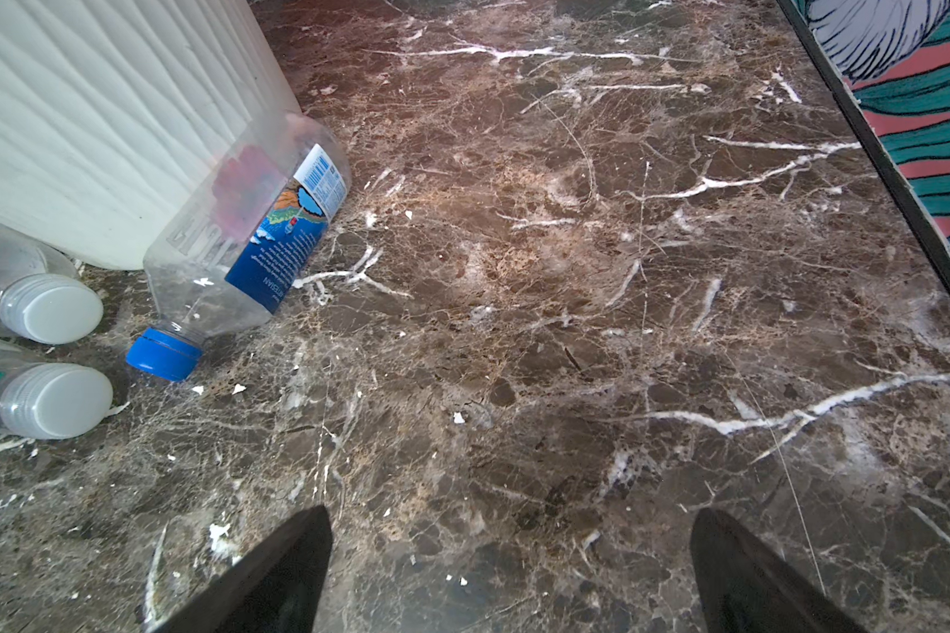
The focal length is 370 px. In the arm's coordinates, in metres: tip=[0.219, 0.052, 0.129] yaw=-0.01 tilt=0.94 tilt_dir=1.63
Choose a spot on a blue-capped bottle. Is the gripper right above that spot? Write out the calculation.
Blue-capped bottle: at (228, 254)
Spot straight below the gripper: (524, 525)
Error right in the image ≈ -0.168 m
Error up in the image ≈ 0.134 m
Image right, in the arm's axes = (cos(yaw), sin(yaw)) = (cos(-0.01), sin(-0.01)) = (1.000, -0.010)
Image up, in the arm's axes = (-sin(yaw), cos(yaw)) = (0.010, 1.000)
Move = error right · image right + error up · image up = -0.168 · (1.000, -0.010) + 0.134 · (0.010, 1.000) = (-0.167, 0.136) m
Target = tip + move = (0.219, 0.052) + (-0.167, 0.136) = (0.052, 0.188) m
Distance to move = √((-0.167)² + 0.136²) = 0.215 m
Lined up (within 0.02 m)? 0.215 ≥ 0.02, so no
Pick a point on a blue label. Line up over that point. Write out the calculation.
Blue label: at (284, 240)
Spot straight below the gripper: (524, 525)
Error right in the image ≈ -0.152 m
Error up in the image ≈ 0.156 m
Image right, in the arm's axes = (cos(yaw), sin(yaw)) = (cos(-0.01), sin(-0.01)) = (1.000, -0.010)
Image up, in the arm's axes = (-sin(yaw), cos(yaw)) = (0.010, 1.000)
Move = error right · image right + error up · image up = -0.152 · (1.000, -0.010) + 0.156 · (0.010, 1.000) = (-0.150, 0.158) m
Target = tip + move = (0.219, 0.052) + (-0.150, 0.158) = (0.069, 0.210) m
Distance to move = √((-0.150)² + 0.158²) = 0.218 m
Lined up already (within 0.02 m)? 0.218 ≥ 0.02, so no
